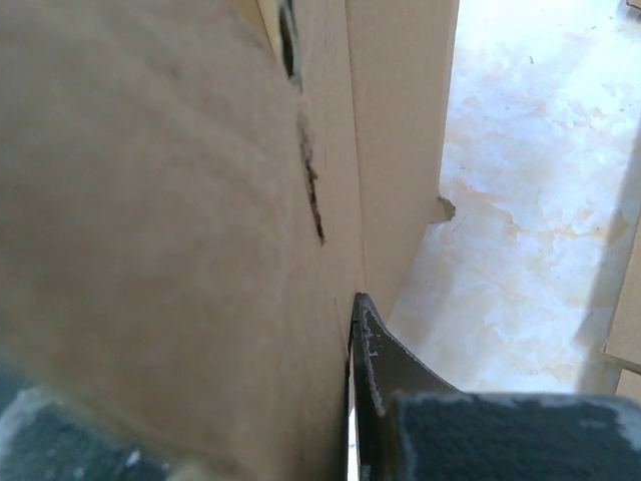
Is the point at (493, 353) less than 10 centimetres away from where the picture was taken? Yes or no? No.
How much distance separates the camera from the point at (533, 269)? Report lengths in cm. About 23.4 centimetres.
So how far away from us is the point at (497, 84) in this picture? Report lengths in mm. About 279 millimetres.
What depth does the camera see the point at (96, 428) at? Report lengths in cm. About 3.4 centimetres.
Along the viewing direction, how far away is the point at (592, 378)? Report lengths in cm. About 20.6 centimetres.
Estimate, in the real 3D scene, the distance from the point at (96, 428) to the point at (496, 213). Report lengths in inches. About 9.9 inches.
